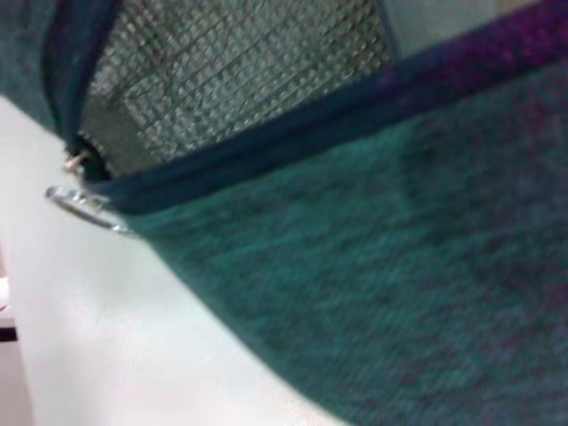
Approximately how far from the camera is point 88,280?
0.830 ft

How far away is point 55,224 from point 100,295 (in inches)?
1.65

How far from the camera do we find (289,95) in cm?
21.9

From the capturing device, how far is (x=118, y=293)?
25.0cm

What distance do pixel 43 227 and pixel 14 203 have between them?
0.79 inches

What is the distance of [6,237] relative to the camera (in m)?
0.263

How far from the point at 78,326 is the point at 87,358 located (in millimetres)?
15

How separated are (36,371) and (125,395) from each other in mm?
45

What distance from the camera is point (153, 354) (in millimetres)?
244

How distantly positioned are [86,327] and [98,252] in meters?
0.035

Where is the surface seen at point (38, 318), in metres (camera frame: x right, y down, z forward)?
(-0.118, 0.049, 0.255)

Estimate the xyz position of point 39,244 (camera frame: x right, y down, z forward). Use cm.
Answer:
(-12.0, 1.4, 26.0)

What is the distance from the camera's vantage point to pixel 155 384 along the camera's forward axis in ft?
0.791

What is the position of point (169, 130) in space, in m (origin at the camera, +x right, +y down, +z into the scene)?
(-0.049, -0.034, 0.218)

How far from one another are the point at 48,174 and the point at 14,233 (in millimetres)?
33

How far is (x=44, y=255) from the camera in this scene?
25.9cm

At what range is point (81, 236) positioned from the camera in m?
0.256

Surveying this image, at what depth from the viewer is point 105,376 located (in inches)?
9.69
